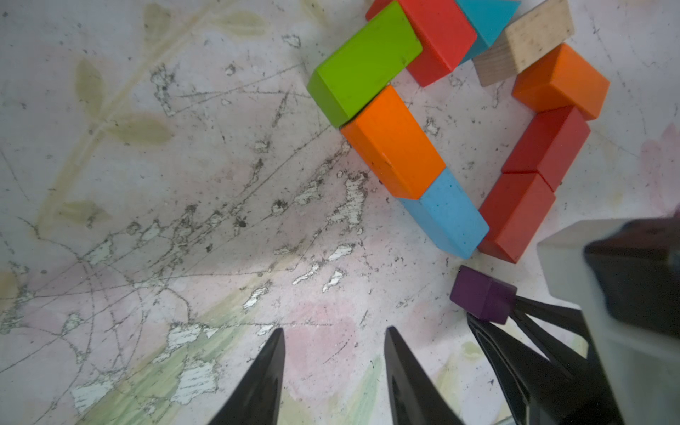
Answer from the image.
**Question:** Is the red block at [551, 142] inside 0.36 m of the manipulator's finger tips? Answer yes or no.
**Answer:** yes

**Question:** closer to the fingers: the purple cube or the teal triangle
Answer in a sentence.
**Answer:** The fingertips lie closer to one of the purple cube and the teal triangle: the purple cube.

